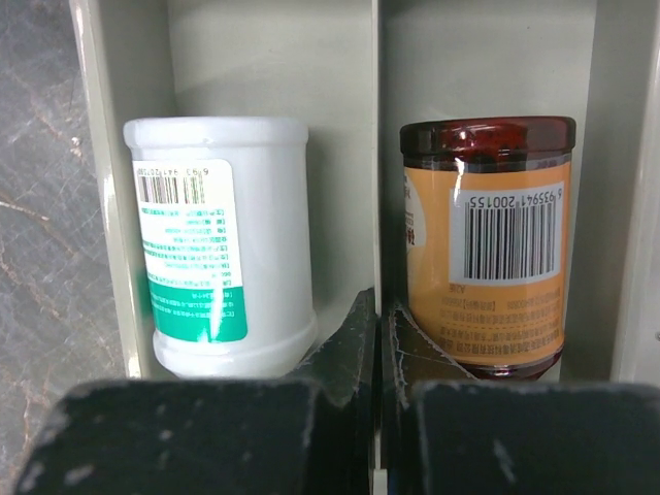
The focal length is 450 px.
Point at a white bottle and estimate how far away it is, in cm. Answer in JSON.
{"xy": [221, 190], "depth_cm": 10.2}
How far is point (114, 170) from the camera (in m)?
0.11
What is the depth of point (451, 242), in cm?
11.0
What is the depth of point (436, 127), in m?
0.10
